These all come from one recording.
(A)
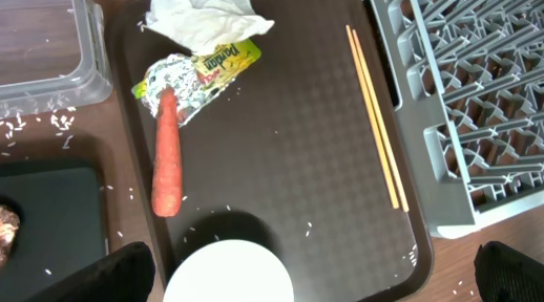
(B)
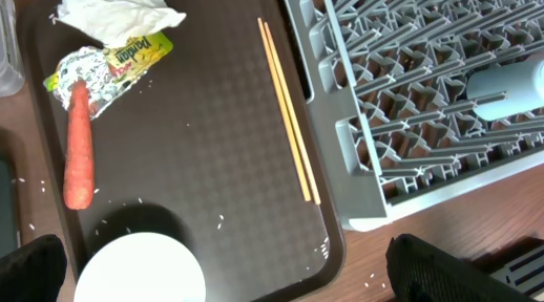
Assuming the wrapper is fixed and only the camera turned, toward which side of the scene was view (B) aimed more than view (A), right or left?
right

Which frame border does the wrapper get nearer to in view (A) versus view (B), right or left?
right

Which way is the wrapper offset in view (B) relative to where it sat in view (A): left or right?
left

